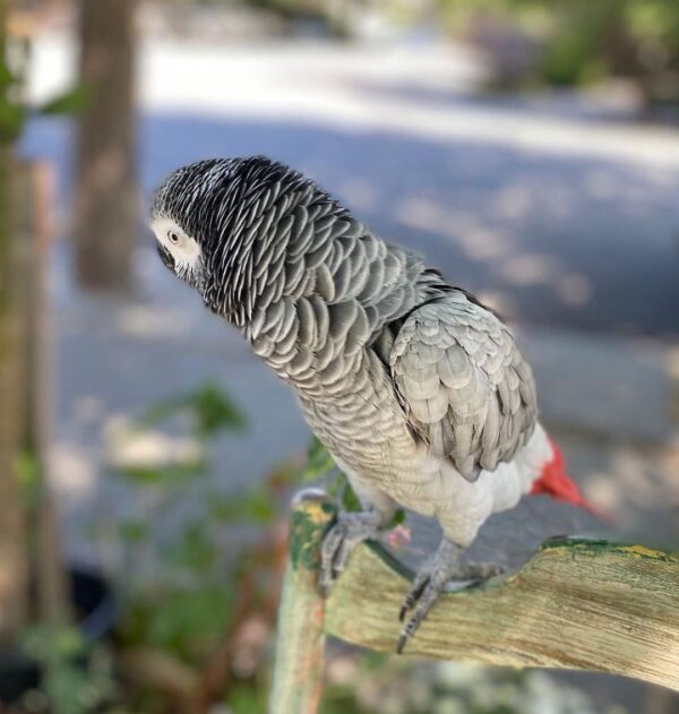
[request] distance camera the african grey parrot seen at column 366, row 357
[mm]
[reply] approximately 714 millimetres
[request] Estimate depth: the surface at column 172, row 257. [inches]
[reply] approximately 28.9 inches
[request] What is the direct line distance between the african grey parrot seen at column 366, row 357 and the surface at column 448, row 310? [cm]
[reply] approximately 5.0 centimetres
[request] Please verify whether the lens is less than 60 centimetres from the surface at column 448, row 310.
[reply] no
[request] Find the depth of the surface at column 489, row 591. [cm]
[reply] approximately 74.9 centimetres
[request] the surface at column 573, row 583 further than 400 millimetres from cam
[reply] yes
